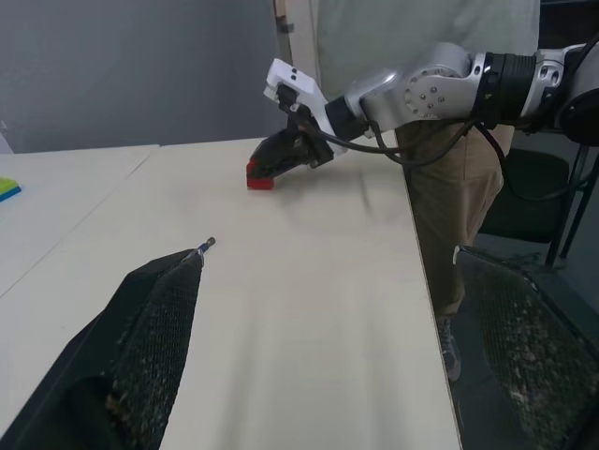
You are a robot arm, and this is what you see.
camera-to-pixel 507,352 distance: 8 cm
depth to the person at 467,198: 73 cm
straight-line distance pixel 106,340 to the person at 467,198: 77 cm
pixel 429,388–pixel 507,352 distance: 16 cm
